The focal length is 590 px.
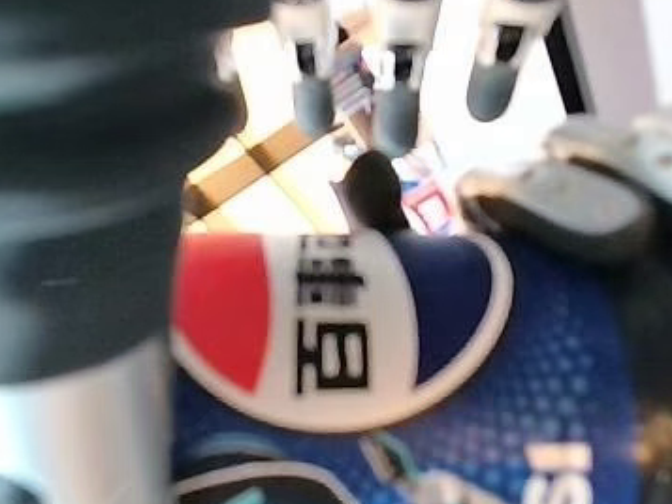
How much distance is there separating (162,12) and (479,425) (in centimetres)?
6.9

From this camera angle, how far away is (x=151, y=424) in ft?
0.238

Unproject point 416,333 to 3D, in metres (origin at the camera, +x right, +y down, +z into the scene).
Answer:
(0.013, 0.013, 0.091)

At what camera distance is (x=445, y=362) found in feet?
0.293

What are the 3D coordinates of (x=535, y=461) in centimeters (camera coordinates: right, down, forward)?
(2.9, 3.1, 8.7)

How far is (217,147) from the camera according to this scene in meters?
0.063

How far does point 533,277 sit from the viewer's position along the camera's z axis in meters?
0.098

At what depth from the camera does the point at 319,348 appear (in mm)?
89

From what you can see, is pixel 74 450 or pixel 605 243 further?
pixel 605 243

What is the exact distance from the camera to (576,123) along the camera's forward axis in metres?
0.133

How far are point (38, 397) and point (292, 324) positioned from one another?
3.9cm

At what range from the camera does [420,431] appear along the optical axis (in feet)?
0.284

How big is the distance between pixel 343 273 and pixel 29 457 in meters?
0.052

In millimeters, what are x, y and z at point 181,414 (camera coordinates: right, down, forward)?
(-23, 24, 85)

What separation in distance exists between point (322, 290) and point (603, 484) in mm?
51

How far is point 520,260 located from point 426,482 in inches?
1.56

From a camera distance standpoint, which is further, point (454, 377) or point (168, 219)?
point (454, 377)

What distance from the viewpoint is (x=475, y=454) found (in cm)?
8.7

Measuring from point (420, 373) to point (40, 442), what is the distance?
0.170ft

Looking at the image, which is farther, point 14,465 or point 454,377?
point 454,377

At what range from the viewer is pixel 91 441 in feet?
0.216
